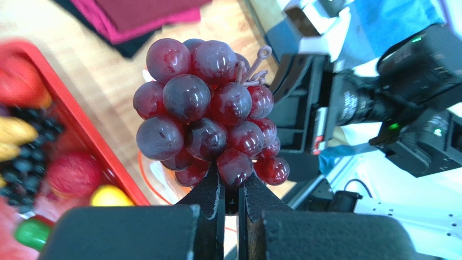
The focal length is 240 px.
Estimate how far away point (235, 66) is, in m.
0.124
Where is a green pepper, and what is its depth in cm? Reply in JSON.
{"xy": [33, 232], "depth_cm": 30.7}
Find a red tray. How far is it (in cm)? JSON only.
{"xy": [79, 141], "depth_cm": 37.1}
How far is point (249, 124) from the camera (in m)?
0.126
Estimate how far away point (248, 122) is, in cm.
12.8
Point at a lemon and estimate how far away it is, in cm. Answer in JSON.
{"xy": [108, 197], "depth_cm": 33.3}
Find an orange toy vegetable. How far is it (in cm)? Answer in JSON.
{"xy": [24, 93], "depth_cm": 27.7}
